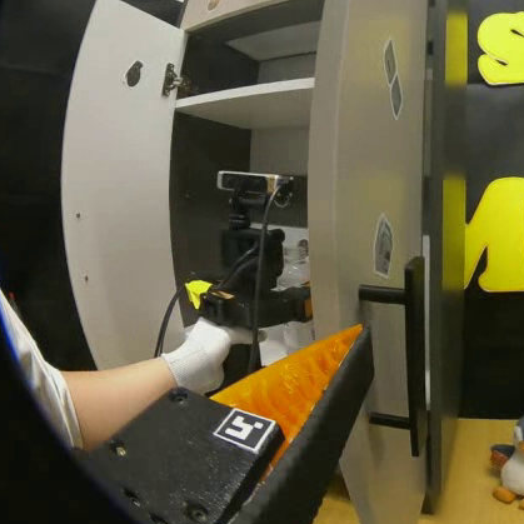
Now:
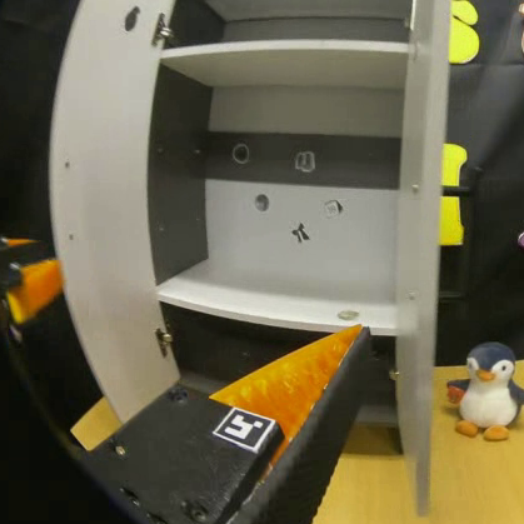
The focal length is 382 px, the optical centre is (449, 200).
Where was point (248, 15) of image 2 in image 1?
[275, 53]
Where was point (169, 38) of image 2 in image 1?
[183, 87]
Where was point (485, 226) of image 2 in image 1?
out of view
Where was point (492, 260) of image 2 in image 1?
out of view
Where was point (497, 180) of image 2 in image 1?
out of view
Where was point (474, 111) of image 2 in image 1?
out of view
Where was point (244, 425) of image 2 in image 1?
on the gripper
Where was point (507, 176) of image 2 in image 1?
out of view
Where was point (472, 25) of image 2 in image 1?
out of view
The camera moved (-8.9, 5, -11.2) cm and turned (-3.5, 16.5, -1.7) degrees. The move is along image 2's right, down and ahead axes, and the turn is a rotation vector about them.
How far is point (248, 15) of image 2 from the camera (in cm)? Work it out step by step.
Match in image 1: (275, 53)
Lens distortion: too large to triangulate
Depth by eye ≈ 61.0 cm
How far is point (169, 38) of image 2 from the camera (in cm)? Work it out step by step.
Match in image 1: (183, 87)
Lens distortion: too large to triangulate
Depth by eye ≈ 44.4 cm
